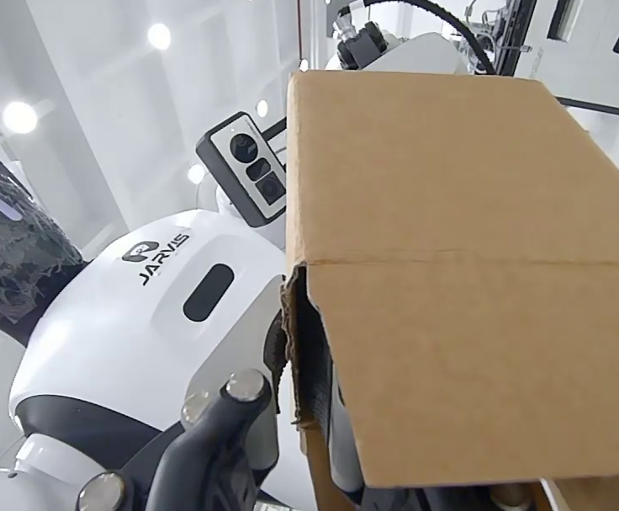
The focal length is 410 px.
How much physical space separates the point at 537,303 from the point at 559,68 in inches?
37.03

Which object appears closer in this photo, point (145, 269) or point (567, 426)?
point (567, 426)

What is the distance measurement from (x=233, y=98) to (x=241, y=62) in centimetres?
44.8

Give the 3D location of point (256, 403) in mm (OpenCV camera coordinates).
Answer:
(-12, 32, 86)

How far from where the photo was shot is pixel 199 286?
37.1 cm

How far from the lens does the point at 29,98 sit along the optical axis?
332.3 centimetres

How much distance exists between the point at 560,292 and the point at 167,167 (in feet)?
15.827

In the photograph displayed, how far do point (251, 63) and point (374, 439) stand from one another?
5891 mm

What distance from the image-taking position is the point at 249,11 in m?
5.159

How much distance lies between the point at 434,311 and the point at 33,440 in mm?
400

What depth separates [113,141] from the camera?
3894 mm

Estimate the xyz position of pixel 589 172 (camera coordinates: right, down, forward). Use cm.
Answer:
(7.2, -2.2, 10.1)

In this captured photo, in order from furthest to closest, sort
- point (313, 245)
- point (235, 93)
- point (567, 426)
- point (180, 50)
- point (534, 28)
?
point (235, 93), point (180, 50), point (534, 28), point (313, 245), point (567, 426)

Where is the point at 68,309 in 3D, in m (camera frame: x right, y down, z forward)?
(-0.224, 0.051, 0.378)

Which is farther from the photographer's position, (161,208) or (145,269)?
(161,208)

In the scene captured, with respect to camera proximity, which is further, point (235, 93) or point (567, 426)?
point (235, 93)

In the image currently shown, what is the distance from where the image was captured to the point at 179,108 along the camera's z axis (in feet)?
14.806

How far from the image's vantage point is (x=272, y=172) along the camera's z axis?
0.273m

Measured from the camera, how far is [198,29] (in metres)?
4.538

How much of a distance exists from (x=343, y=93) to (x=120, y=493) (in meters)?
0.117

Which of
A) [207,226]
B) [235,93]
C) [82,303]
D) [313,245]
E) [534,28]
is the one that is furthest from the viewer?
[235,93]

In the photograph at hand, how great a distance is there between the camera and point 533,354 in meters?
0.069

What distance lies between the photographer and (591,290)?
7.7 centimetres
